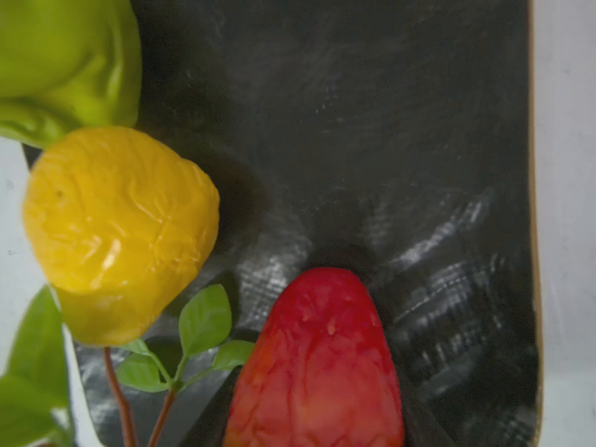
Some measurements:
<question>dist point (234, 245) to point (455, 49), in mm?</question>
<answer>Somewhere around 112 millimeters.</answer>
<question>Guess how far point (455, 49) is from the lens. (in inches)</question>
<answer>About 3.7 inches from the camera.</answer>
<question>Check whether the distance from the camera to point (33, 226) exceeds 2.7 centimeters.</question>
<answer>yep</answer>
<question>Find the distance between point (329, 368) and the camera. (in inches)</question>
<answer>About 2.6 inches.</answer>
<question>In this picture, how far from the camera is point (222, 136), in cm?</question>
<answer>That's 10.8 centimeters.</answer>
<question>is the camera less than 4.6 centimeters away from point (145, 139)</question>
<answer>nope</answer>
